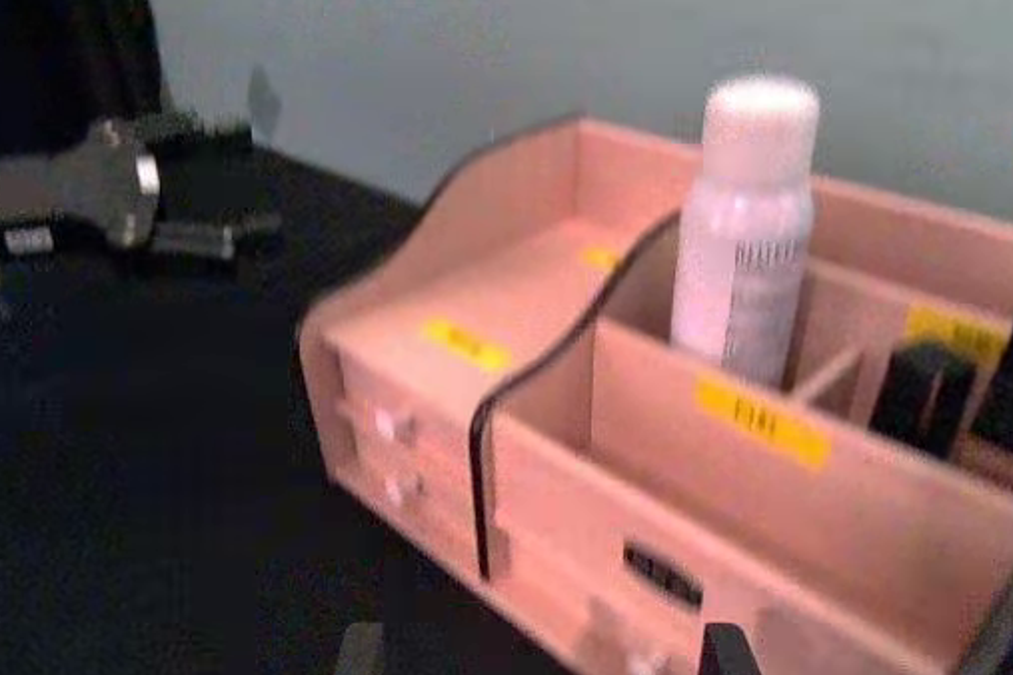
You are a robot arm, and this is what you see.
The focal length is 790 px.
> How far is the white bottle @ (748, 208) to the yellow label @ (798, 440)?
7.7 cm
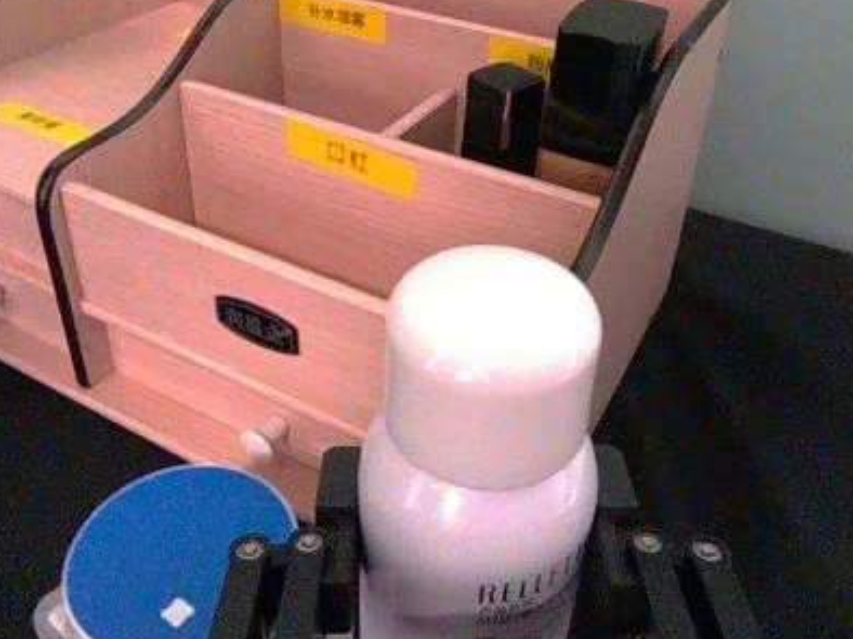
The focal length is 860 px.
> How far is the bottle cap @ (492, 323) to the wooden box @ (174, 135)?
21.8 cm
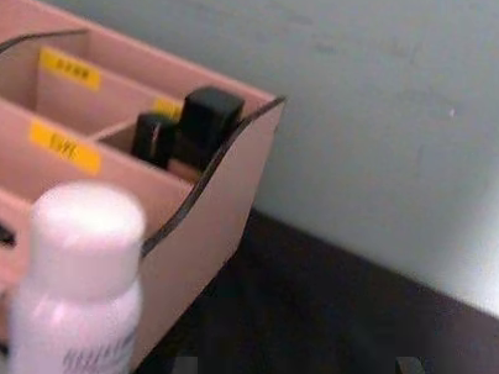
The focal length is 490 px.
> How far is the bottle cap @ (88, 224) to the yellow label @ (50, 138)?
16.2 cm
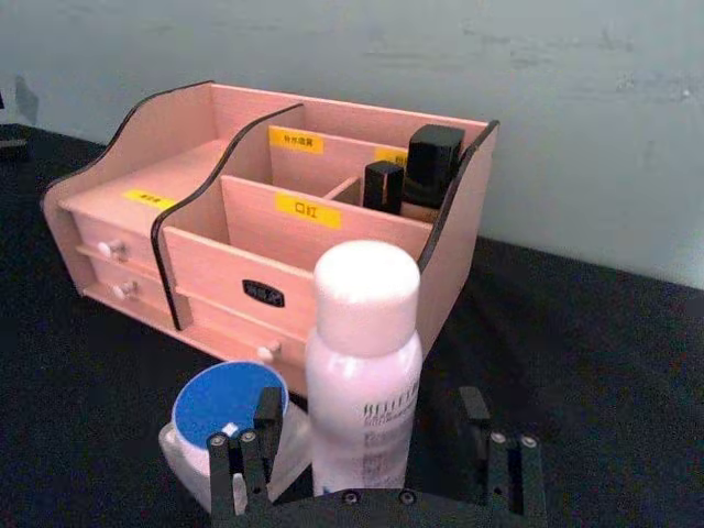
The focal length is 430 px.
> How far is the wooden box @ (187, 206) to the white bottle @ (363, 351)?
19.5 cm
